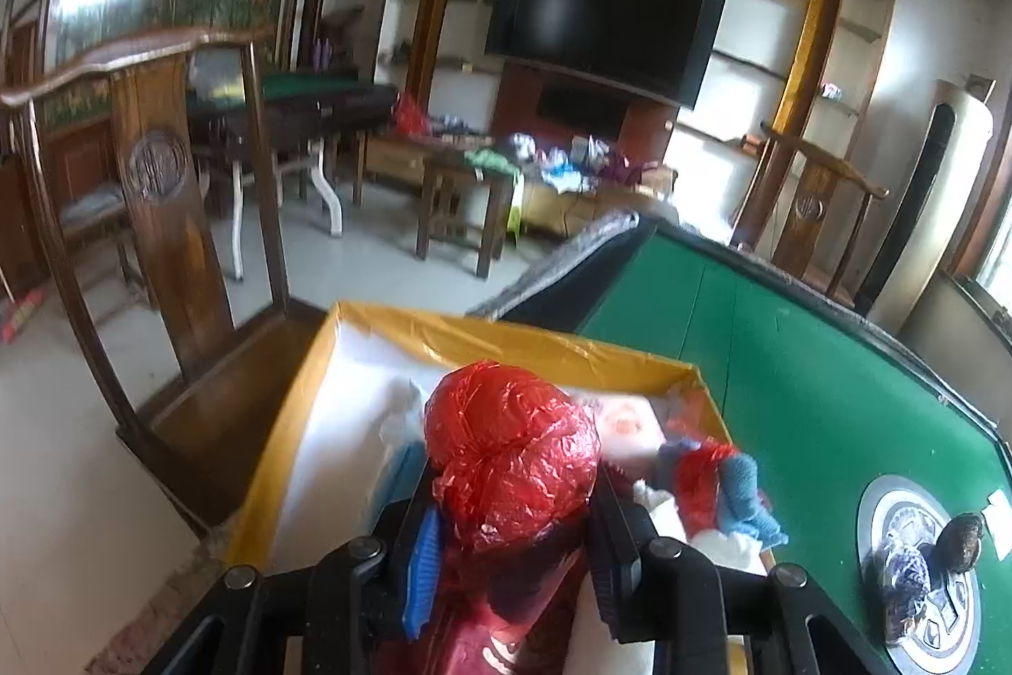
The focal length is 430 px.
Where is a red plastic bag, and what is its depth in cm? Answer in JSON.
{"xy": [512, 452], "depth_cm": 9.9}
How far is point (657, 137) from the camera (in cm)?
199.9
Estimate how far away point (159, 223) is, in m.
0.392
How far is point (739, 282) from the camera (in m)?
0.516
